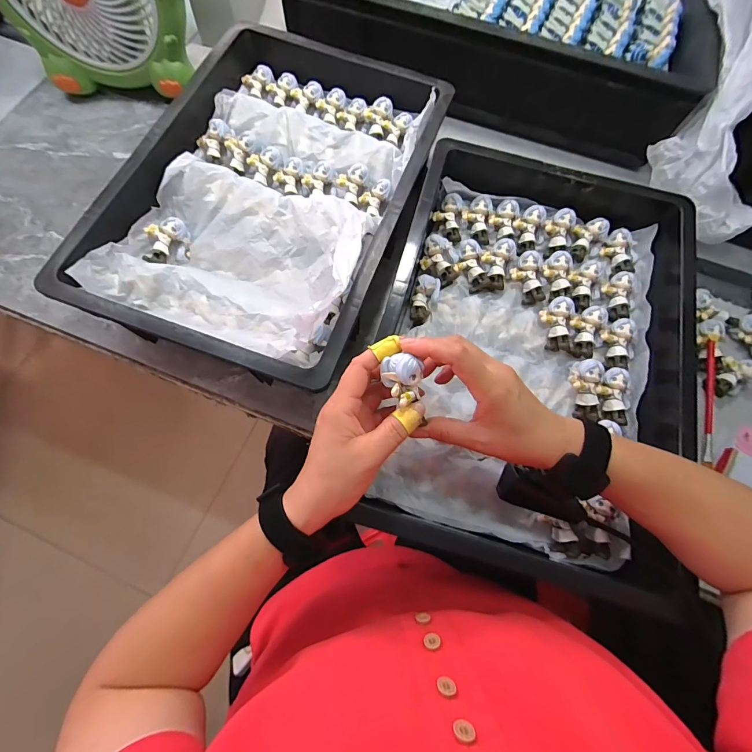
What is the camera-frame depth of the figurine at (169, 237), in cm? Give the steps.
Edges: (144, 232), (190, 232)
Actual size across the view: about 5.4 cm
Apparent size = 190 - 144 = 46 px
Focal length: about 360 px
Distance = focal length * actual size / apparent size = 360 * 5.4 / 46 = 42.3 cm
